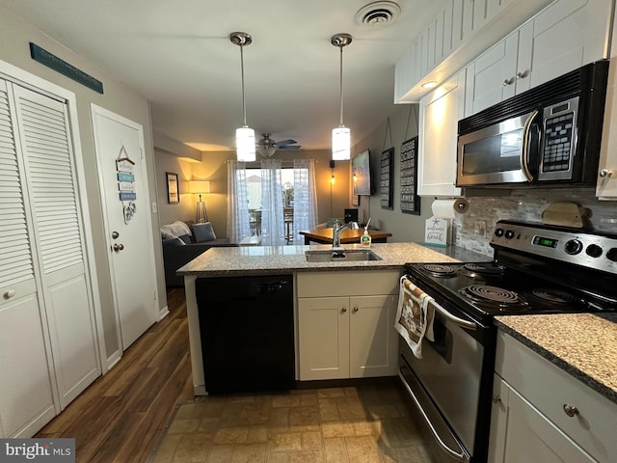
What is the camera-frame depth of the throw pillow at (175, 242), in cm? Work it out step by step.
Opposite edges: (162, 241), (184, 241)
Actual size across the view ≈ 32.6 cm
Apparent size = 184 − 162 = 22 px
Focal length ≈ 290 px
Distance from the camera = focal length × actual size ÷ apparent size = 290 × 32.6 ÷ 22 = 429.7 cm
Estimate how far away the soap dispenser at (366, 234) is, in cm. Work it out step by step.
Opposite edges: (369, 217), (369, 247)
Actual size across the view ≈ 25.1 cm
Apparent size = 247 − 217 = 30 px
Distance from the camera = focal length × actual size ÷ apparent size = 290 × 25.1 ÷ 30 = 242.6 cm
